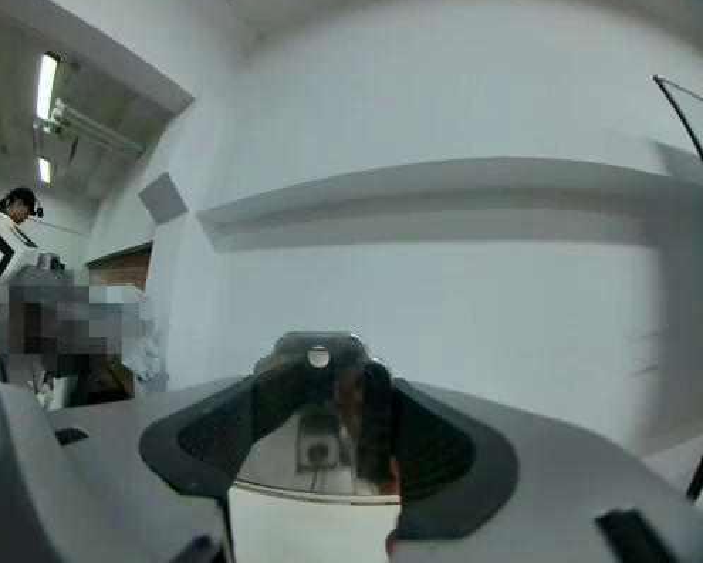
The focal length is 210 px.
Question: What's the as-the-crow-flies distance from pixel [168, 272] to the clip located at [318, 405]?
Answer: 108.0 centimeters

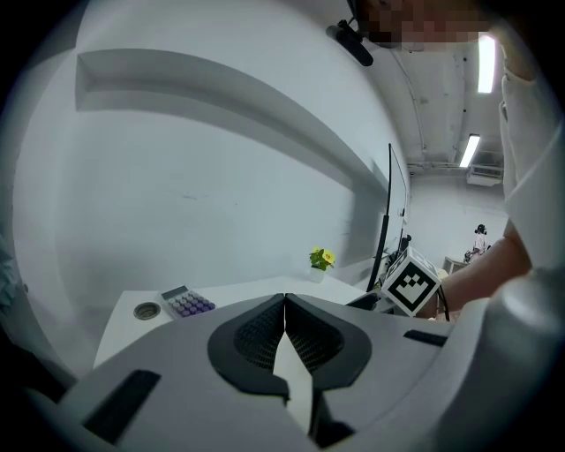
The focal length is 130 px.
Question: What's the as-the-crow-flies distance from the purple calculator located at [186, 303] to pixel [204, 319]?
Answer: 29.9 centimeters

